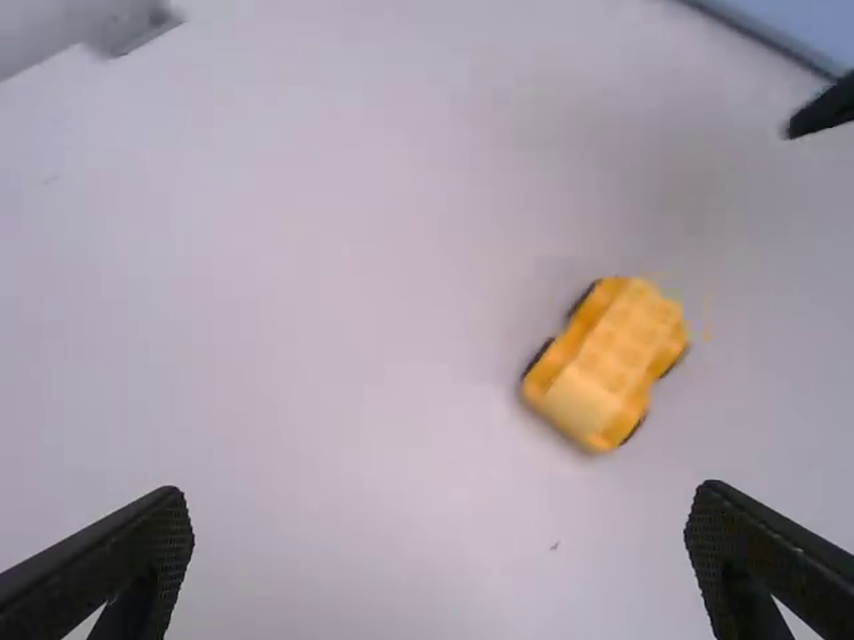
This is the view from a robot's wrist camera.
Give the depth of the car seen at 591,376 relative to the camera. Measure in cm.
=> 24.5
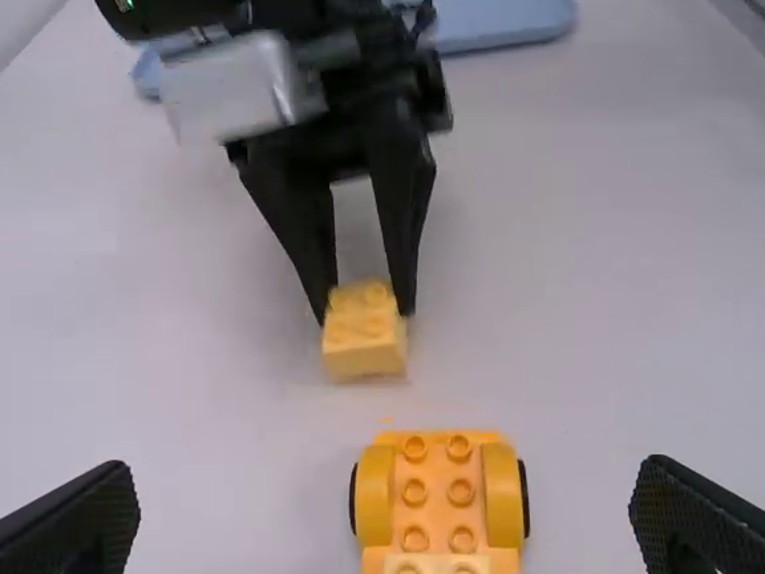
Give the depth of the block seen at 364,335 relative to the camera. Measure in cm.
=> 21.5
